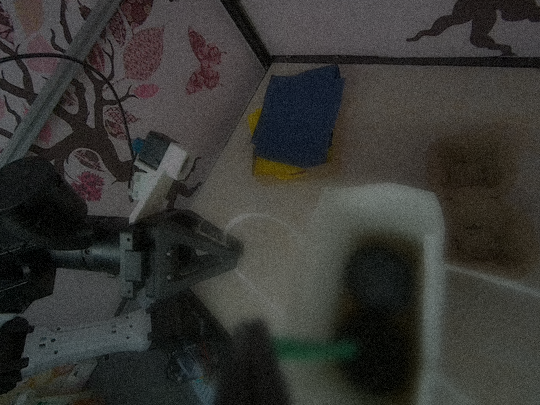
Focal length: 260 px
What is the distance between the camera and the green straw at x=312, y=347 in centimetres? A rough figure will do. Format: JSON {"result_cm": 17}
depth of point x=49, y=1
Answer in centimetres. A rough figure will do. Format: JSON {"result_cm": 47}
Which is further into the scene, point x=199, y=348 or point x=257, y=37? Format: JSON {"result": "point x=257, y=37"}
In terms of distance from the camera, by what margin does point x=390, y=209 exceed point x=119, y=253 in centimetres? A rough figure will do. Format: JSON {"result_cm": 6}
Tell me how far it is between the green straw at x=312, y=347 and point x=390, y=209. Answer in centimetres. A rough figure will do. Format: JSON {"result_cm": 20}
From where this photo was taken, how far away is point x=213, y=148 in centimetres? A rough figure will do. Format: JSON {"result_cm": 89}
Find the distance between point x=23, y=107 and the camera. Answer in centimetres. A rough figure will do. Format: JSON {"result_cm": 50}
